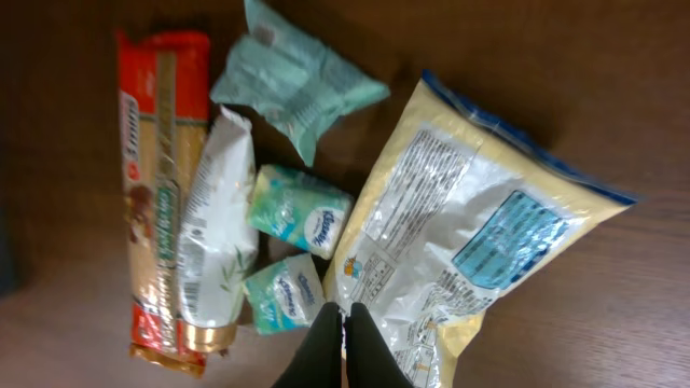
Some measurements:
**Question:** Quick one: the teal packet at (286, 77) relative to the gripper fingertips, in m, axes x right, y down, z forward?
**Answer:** -0.039, -0.117, 0.152

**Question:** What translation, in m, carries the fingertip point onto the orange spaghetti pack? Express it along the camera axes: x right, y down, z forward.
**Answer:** -0.141, -0.138, 0.181

